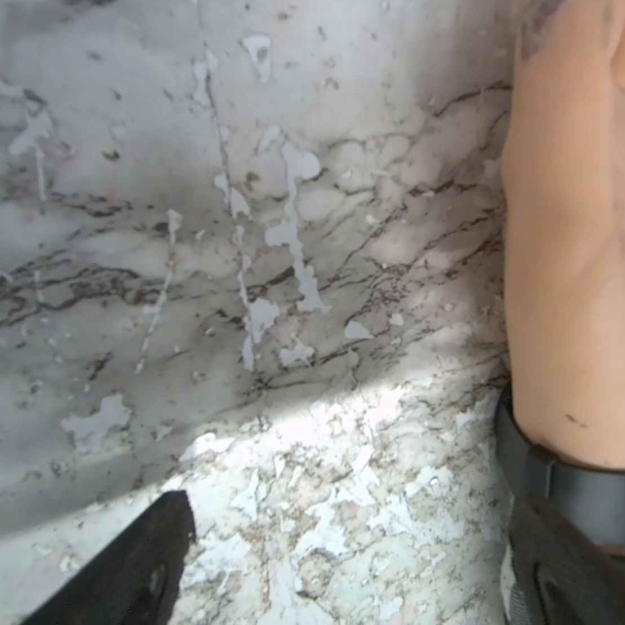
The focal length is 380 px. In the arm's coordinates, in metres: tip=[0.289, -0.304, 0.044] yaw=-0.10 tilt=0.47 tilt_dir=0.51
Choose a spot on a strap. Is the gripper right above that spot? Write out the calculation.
Strap: pixel (622, 506)
Going straight down, the gripper lands at: (312, 443)
Gap right in the picture ≈ 0.076 m
Gap up in the picture ≈ -0.008 m
Picture right, in the arm's axes = (cos(yaw), sin(yaw)) = (cos(-0.10), sin(-0.10)) = (0.995, -0.100)
Picture up, in the arm's axes = (-sin(yaw), cos(yaw)) = (0.100, 0.995)
Move = gap right × picture right + gap up × picture up = 0.076 × (0.995, -0.100) + (-0.008) × (0.100, 0.995) = (0.075, -0.016) m
New position = tip + move = (0.289, -0.304) + (0.075, -0.016) = (0.364, -0.320) m
Length of the move = √(0.075² + (-0.016)²) = 0.077 m
Lined up (within 0.02 m)? 0.077 ≥ 0.02, so no
